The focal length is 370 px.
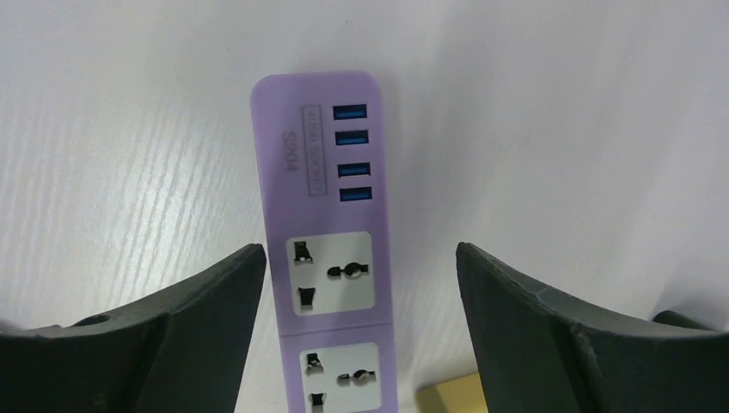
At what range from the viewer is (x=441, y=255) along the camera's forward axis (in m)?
0.190

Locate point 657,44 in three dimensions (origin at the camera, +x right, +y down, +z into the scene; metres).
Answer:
(0.145, -0.081, 0.182)

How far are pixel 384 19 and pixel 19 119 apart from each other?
0.530 feet

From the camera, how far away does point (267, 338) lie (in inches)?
7.39

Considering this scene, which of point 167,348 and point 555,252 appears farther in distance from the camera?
point 555,252

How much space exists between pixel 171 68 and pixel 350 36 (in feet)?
0.257

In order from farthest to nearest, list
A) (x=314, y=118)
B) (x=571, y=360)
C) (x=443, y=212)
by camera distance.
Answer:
(x=443, y=212) > (x=314, y=118) > (x=571, y=360)

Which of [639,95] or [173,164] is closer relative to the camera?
[173,164]

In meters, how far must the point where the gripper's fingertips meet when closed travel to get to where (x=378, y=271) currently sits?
0.014

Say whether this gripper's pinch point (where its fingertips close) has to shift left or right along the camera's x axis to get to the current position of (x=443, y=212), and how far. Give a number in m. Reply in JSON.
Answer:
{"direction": "right", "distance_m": 0.042}

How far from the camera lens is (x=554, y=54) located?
177mm

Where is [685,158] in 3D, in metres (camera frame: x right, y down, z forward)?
(0.172, -0.026, 0.196)

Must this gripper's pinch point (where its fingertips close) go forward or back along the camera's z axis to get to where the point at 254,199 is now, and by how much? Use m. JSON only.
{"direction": "forward", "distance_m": 0.024}

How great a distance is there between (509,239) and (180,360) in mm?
162

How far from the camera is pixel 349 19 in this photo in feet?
0.535

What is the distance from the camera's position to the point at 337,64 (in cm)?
16.6

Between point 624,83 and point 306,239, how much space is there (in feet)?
0.570

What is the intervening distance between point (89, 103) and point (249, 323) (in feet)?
0.387

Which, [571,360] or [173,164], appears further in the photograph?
[173,164]

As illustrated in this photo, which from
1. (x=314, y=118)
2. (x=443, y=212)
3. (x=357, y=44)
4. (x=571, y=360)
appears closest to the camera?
(x=571, y=360)

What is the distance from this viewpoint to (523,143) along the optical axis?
18.4cm

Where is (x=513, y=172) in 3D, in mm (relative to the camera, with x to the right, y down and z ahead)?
(76, -18, 186)

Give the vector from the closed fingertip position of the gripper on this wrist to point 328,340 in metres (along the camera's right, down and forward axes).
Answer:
(-0.013, 0.040, 0.009)

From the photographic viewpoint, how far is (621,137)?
189 millimetres

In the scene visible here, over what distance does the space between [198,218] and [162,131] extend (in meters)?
0.041

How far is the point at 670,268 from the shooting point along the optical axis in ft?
0.682

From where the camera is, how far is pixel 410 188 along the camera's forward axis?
181 mm
